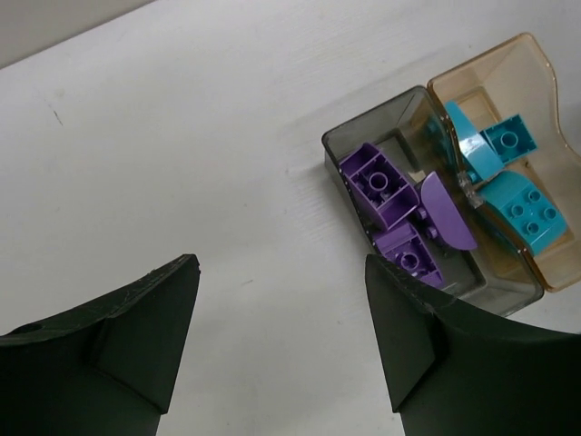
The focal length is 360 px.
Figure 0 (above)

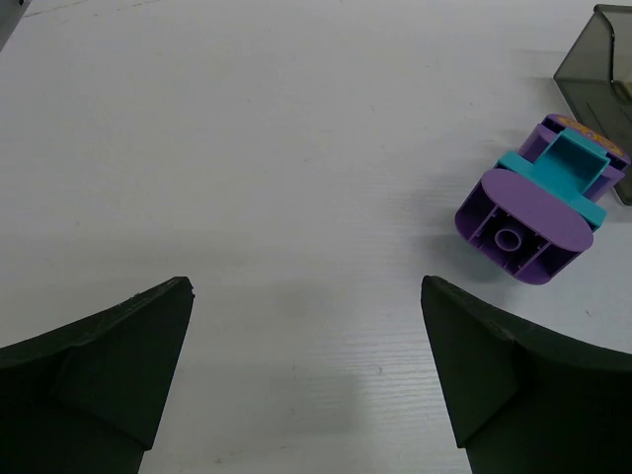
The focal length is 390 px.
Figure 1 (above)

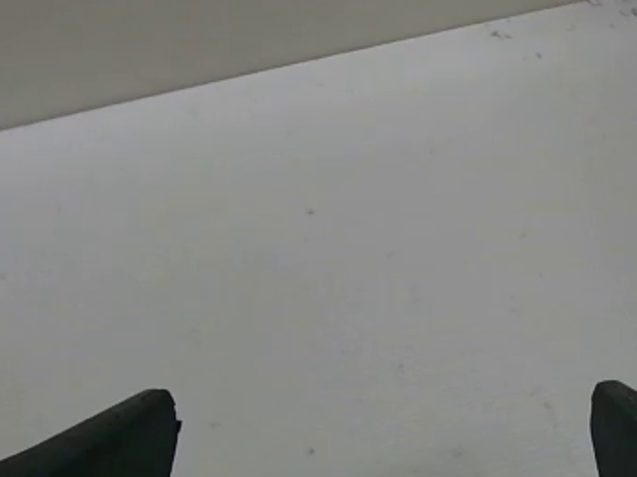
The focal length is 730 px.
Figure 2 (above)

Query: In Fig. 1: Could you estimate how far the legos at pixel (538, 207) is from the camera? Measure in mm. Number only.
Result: 199
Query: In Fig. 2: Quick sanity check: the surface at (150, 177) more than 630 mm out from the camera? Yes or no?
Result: No
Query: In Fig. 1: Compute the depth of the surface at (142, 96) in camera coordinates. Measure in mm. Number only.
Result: 296
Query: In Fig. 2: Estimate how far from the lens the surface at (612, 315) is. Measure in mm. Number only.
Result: 314
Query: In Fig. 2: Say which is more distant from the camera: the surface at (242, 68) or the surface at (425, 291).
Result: surface at (242, 68)
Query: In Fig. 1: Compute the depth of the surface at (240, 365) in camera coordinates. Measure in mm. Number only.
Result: 200
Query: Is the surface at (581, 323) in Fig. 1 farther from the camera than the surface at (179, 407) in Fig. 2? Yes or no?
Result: No
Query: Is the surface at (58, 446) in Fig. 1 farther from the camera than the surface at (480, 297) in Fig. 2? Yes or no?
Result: No
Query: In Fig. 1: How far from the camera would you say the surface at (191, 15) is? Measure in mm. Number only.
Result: 357
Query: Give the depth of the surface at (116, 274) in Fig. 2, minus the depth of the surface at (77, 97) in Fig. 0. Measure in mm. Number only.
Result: 83
